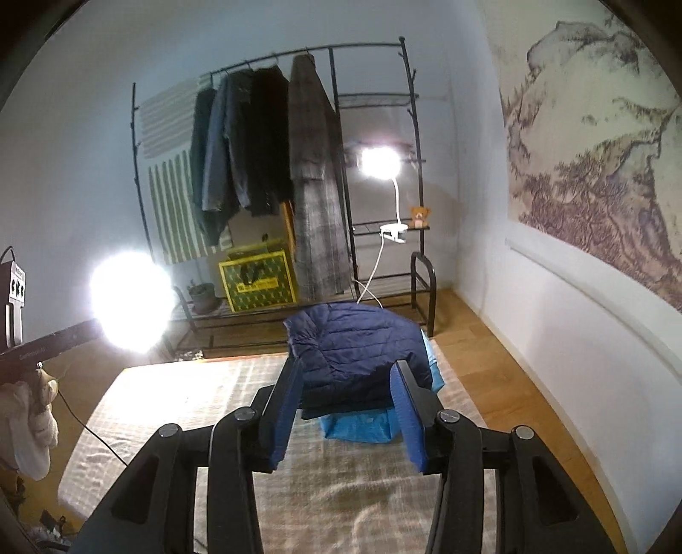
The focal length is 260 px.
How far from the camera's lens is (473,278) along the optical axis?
1459 millimetres

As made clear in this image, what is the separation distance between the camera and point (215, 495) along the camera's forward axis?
44 millimetres

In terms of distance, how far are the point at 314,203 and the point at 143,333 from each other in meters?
0.86

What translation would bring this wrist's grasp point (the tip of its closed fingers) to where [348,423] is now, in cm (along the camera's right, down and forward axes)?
(0.9, 23.3, 37.2)

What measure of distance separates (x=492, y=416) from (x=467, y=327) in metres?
0.62

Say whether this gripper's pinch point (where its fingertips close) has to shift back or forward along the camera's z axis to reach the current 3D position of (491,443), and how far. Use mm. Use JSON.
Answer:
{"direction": "back", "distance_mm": 64}

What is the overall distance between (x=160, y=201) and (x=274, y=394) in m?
1.39

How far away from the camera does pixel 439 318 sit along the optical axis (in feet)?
4.81

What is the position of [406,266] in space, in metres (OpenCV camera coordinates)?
(0.409, -0.181, 1.667)

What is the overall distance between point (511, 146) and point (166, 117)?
5.084 ft

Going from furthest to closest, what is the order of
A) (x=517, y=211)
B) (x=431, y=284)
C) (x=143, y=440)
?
(x=431, y=284) > (x=517, y=211) > (x=143, y=440)

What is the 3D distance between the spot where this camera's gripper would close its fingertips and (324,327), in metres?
0.52

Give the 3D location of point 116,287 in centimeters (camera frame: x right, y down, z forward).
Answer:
(-85.7, -2.4, 72.0)

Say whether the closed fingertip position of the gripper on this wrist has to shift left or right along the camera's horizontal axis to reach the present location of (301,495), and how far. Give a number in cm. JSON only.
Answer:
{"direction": "left", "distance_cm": 7.8}

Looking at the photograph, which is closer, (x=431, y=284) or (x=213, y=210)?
(x=213, y=210)

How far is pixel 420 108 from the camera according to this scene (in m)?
1.23

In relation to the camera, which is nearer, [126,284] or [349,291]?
[126,284]

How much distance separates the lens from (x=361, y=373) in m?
0.48

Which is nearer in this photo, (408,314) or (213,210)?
(213,210)

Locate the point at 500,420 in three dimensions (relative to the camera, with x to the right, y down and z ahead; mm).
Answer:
(591, 476, 779)

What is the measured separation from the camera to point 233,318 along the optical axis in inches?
63.61

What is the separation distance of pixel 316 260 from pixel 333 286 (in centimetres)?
15.6

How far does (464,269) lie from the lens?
5.094 feet

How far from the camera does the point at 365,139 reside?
132.7 cm

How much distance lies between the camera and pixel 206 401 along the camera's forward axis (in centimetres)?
61.5

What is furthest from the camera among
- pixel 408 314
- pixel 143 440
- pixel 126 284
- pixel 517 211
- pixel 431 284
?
pixel 408 314

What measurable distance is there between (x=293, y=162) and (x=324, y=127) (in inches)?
7.06
